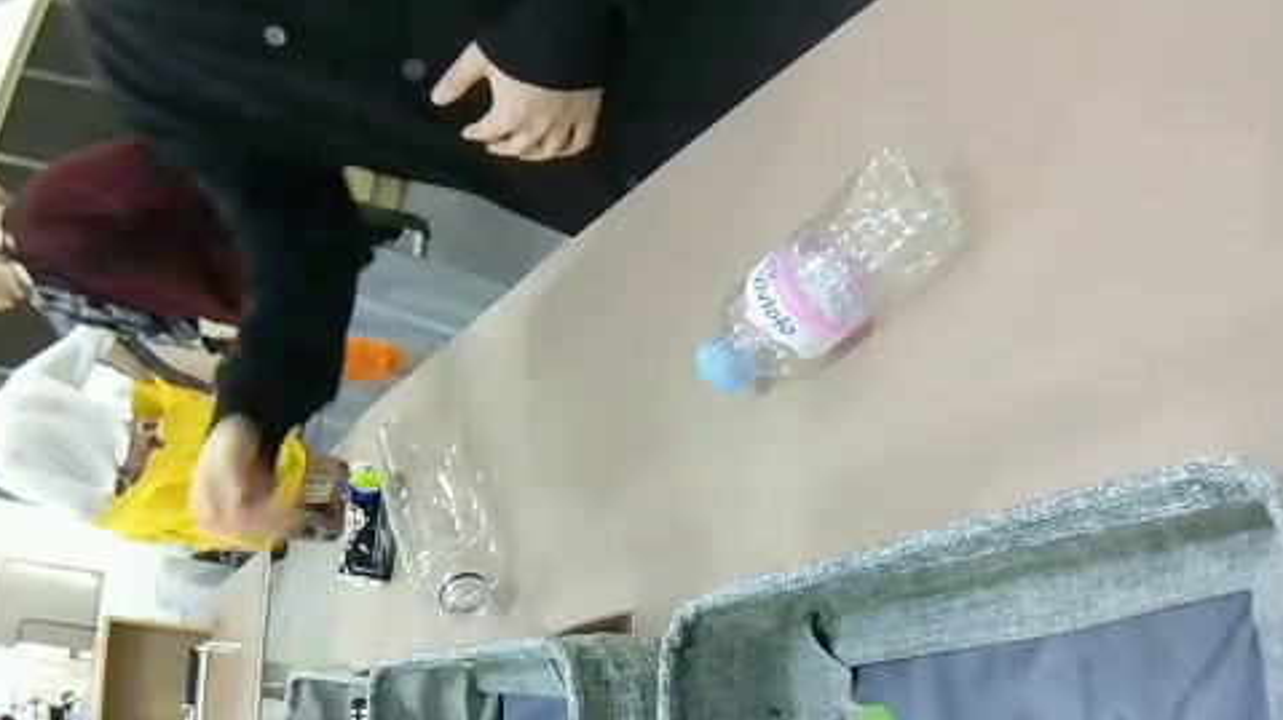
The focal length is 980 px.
Tell me how wide the larger bottle at <890, 231> is. Measure in cm. A rough figure will do.
~5 cm
